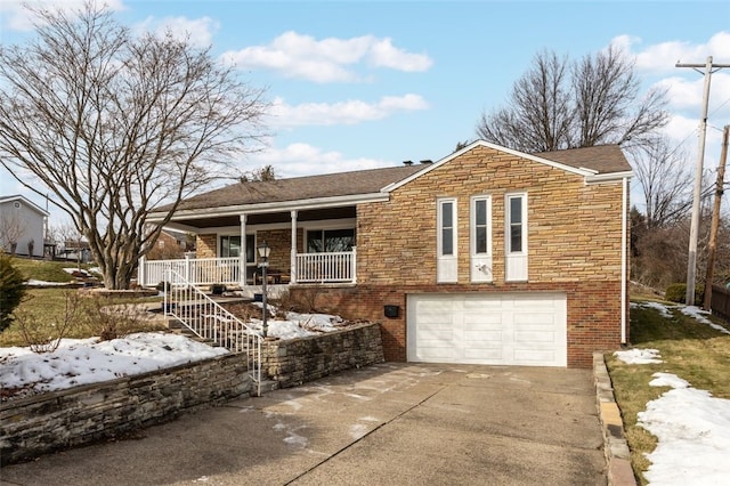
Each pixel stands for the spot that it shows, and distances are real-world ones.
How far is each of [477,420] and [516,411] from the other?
974mm

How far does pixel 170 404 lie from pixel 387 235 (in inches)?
338

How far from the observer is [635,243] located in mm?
34125

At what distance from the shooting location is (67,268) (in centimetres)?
2812

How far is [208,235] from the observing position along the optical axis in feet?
67.1

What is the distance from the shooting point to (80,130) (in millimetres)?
14805

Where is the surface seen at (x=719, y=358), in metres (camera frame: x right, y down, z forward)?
(7.05, 2.31, 10.24)

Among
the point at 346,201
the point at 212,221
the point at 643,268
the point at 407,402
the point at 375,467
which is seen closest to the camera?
the point at 375,467

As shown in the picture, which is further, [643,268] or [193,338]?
[643,268]

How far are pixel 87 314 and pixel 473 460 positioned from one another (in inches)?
280

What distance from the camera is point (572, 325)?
41.5 ft

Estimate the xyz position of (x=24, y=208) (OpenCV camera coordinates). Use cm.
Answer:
(-2759, -282, 4169)

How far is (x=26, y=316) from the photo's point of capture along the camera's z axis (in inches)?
364

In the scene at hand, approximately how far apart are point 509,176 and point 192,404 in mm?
9487

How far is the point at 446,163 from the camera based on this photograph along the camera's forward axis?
46.3ft

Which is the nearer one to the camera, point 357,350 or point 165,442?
point 165,442

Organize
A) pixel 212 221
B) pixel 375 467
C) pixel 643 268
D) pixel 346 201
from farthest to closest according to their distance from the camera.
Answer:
pixel 643 268, pixel 212 221, pixel 346 201, pixel 375 467

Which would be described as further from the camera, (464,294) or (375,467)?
(464,294)

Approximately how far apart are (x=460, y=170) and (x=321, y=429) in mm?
8922

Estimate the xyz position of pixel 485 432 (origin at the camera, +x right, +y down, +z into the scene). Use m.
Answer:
(1.63, 2.57, 6.96)

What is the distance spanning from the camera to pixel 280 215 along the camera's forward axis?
713 inches

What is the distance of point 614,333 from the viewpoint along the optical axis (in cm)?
1228

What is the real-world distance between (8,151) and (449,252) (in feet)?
42.1
